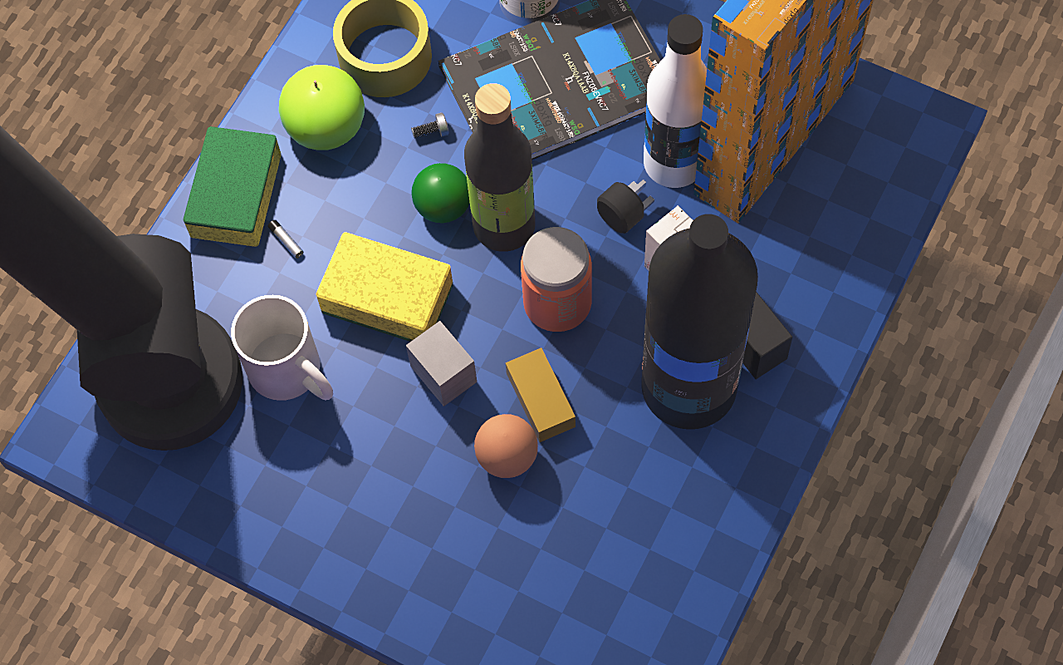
- the bolt near (432, 127) camera range: 6 feet.
- distance from camera to the sponge near (232, 186): 6 feet.
- measured depth of the plug near (623, 205): 6 feet.
- lens-to-block near (442, 363) distance: 6 feet.
- farther of pixel (595, 368) and pixel (238, 55): Pixel (238, 55).
- depth of pixel (838, 91): 6 feet.
- pixel (222, 328) z-depth: 6 feet.
